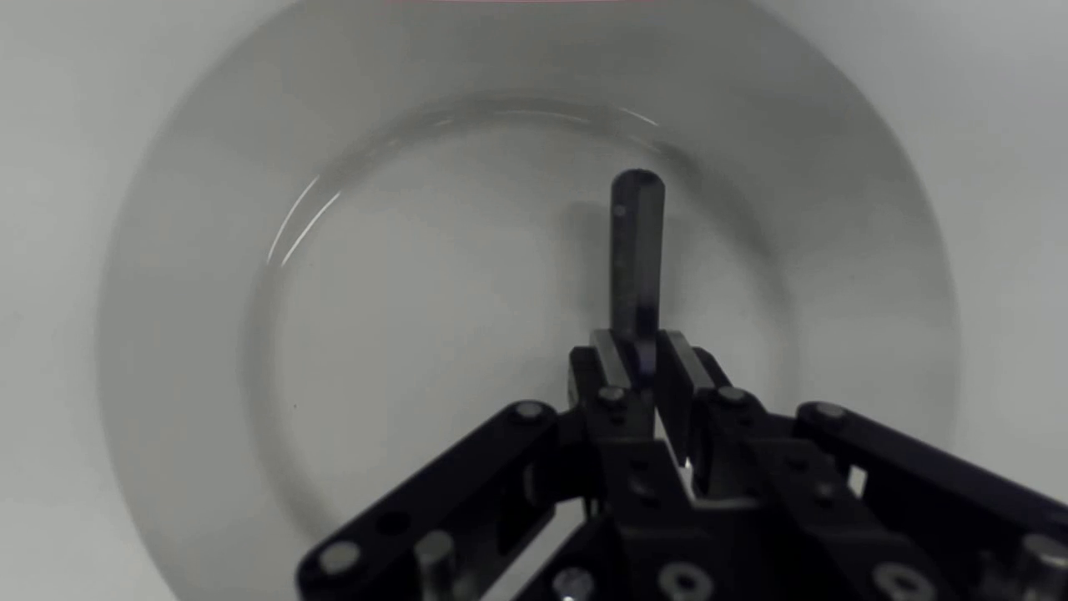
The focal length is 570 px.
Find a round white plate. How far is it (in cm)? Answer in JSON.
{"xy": [188, 300], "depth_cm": 18.1}
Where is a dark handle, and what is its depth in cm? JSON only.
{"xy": [637, 250], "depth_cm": 16.6}
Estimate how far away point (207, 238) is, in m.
0.179
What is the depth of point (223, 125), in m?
0.170
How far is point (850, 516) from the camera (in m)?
0.084
